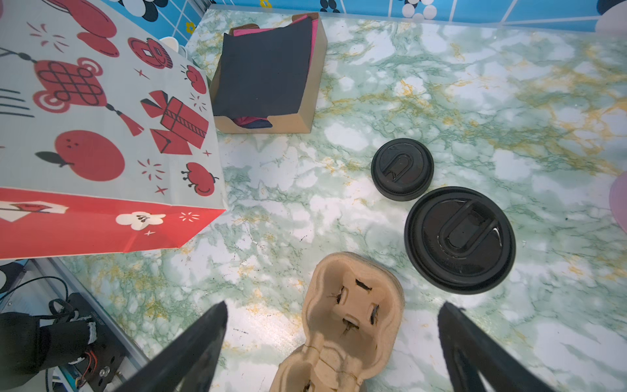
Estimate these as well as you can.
best vertical move in the frame to get closer to the black napkin located at (265, 74): up
Direction to move the gripper sideways, away from the black napkin located at (265, 74): right.
To avoid the cardboard box located at (265, 123), the gripper should sidestep right.
